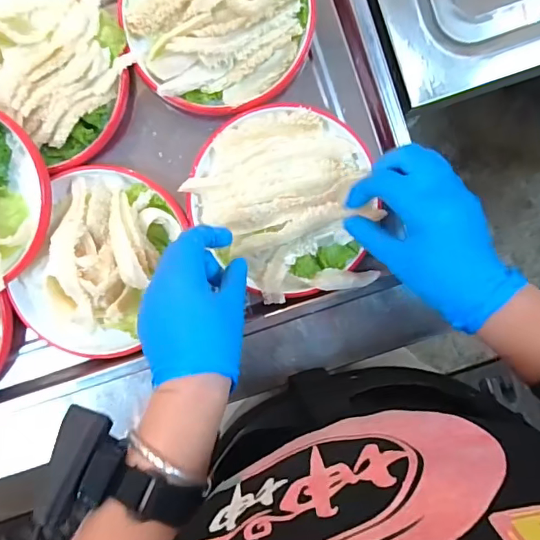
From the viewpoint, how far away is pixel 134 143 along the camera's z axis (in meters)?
0.460

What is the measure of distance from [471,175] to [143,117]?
983 mm

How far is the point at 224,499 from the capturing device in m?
0.274

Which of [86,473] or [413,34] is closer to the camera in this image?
[86,473]

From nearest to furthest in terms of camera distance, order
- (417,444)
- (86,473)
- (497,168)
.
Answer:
(417,444) → (86,473) → (497,168)

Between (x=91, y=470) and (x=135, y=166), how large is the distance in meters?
0.269

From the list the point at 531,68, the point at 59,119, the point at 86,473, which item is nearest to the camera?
the point at 86,473

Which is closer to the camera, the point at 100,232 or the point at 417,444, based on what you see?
the point at 417,444

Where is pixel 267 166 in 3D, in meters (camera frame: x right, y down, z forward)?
(-0.002, -0.094, 0.439)

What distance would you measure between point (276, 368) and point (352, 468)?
23.9 centimetres

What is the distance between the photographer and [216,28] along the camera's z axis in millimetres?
423

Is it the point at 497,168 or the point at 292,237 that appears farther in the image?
the point at 497,168

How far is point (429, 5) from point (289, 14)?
0.463 feet

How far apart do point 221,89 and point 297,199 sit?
122 millimetres

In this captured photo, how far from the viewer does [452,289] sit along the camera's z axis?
361 millimetres

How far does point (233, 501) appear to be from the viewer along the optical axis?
0.876ft

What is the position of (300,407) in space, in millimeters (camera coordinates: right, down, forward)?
(23, 109, 394)

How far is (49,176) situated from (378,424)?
1.113 feet

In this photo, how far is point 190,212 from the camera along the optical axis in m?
0.447

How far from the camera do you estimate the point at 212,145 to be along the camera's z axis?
443 mm

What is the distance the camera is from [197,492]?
32.2 centimetres

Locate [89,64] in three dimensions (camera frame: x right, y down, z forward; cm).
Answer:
(-16.1, -18.3, 42.2)

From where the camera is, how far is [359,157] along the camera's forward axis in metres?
0.449
